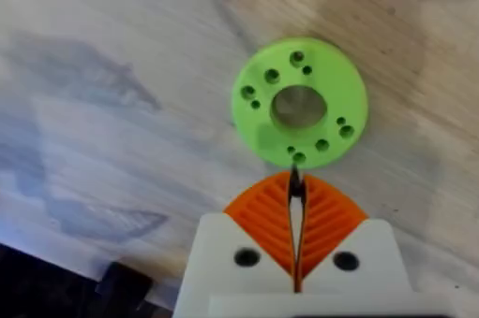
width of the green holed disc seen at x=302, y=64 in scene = 8.7 centimeters.
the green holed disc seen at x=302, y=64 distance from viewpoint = 20.8 centimeters.
